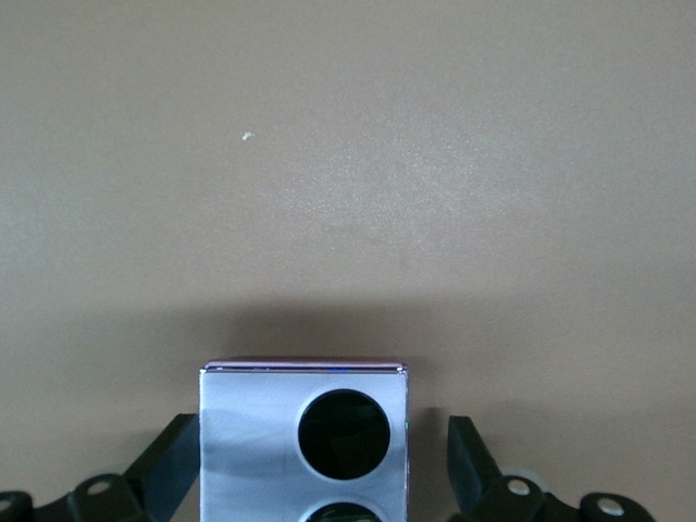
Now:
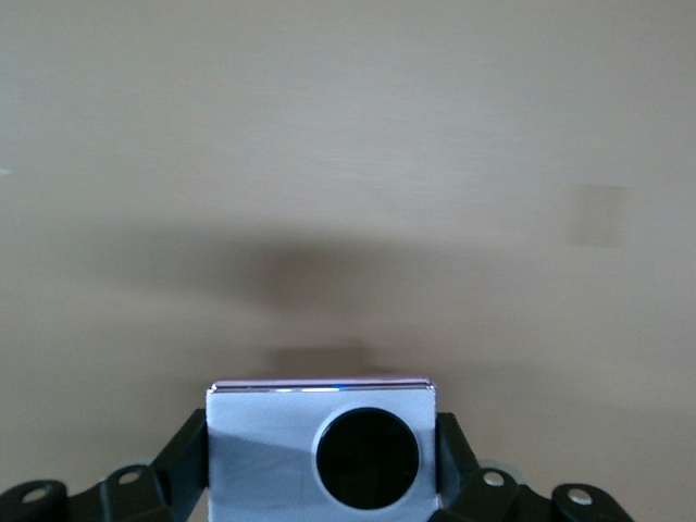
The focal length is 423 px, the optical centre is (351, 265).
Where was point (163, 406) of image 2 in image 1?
[484, 382]
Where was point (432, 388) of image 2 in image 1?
moved
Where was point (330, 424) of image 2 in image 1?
moved
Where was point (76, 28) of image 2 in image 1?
out of view
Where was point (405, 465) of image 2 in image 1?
moved
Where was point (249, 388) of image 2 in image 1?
moved
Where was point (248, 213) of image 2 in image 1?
[539, 113]
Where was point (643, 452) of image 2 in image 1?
out of view
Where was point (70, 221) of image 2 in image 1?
[329, 174]
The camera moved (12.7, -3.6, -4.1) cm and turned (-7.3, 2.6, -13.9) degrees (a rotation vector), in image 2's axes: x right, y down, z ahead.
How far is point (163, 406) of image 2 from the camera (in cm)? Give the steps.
Same point in image 1: (484, 382)
Lens distortion: small
Without the rotation = (484, 382) rotated by (7.3, -2.6, 13.9) degrees = (436, 350)
Shift in x = 436 - 163 = 273 px
Pixels from centre = 436 - 351 = 85 px
Depth = (focal length × move right - pixels from centre × move ahead) / shift = (423 × 12.7 - 85 × (-4.1)) / 273 = (5372.1 - (-348.5)) / 273 = 5720.6 / 273 = 21.0 cm
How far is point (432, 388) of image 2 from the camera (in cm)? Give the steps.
Same point in image 1: it moved, so can't triangulate
Estimated depth ≈ 13.3 cm
